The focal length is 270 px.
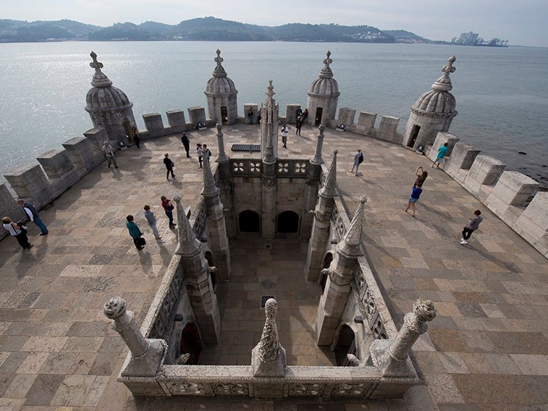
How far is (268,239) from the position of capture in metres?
17.2

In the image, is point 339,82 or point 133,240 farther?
point 339,82

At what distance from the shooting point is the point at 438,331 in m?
7.98

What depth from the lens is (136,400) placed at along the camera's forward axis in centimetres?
636

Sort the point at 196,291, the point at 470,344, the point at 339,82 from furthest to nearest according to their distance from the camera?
the point at 339,82 → the point at 196,291 → the point at 470,344

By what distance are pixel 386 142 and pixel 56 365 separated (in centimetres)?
2172

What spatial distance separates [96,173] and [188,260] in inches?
427

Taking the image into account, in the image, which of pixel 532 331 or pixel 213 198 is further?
pixel 213 198

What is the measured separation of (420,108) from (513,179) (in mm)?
7766

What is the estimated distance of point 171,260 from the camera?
928 centimetres

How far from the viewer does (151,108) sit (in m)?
53.5

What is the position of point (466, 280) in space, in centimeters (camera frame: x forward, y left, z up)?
(949, -674, -263)

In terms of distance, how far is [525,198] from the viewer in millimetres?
11889

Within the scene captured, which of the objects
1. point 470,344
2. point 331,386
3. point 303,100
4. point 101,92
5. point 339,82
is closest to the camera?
point 331,386

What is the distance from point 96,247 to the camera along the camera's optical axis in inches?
404

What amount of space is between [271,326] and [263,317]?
8.42m

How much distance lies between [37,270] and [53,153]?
284 inches

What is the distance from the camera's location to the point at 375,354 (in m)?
6.68

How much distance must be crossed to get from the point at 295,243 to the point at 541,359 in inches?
461

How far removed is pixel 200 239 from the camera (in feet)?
37.6

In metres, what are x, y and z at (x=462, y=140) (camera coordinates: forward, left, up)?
(41.23, -28.75, 9.99)

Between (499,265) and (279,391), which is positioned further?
(499,265)

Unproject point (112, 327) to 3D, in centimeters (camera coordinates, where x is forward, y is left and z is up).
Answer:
(510, 313, -236)
